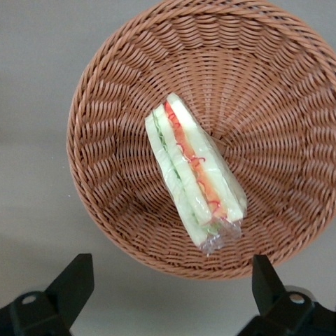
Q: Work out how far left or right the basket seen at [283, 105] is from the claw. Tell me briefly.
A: It's 11.0 cm right.
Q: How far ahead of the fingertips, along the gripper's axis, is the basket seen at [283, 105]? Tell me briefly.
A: 15.0 cm or so.
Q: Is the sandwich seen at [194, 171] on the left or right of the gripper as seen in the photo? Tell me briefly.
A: Right for the sandwich seen at [194, 171].
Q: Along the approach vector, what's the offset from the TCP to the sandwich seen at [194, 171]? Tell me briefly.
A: It's 7.5 cm.
